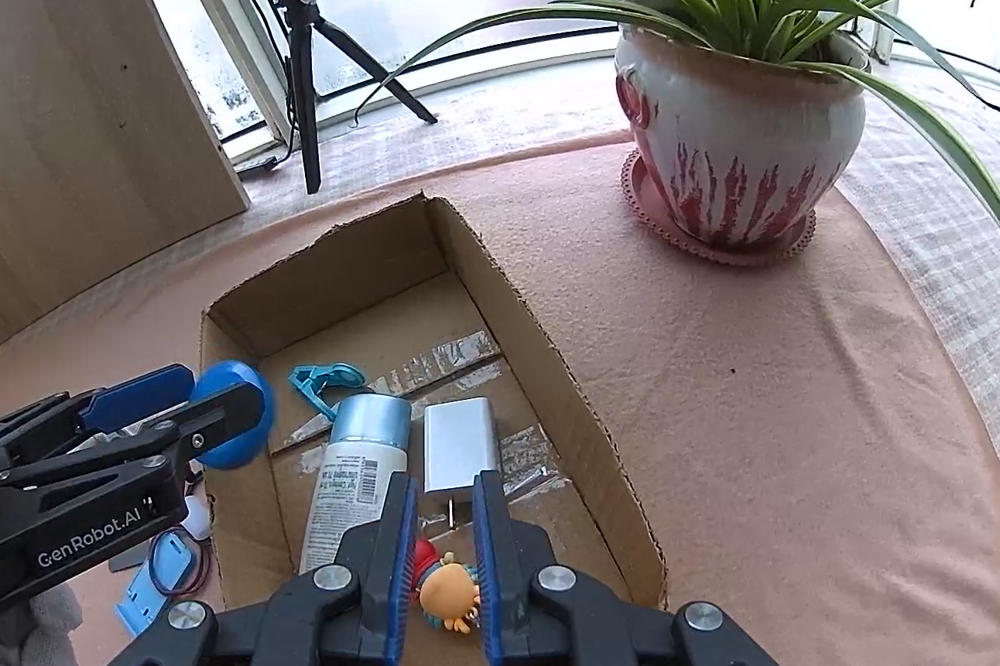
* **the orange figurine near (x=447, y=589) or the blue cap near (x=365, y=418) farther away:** The blue cap.
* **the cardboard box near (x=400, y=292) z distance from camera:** 32.4cm.
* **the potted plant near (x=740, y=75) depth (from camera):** 16.2cm.
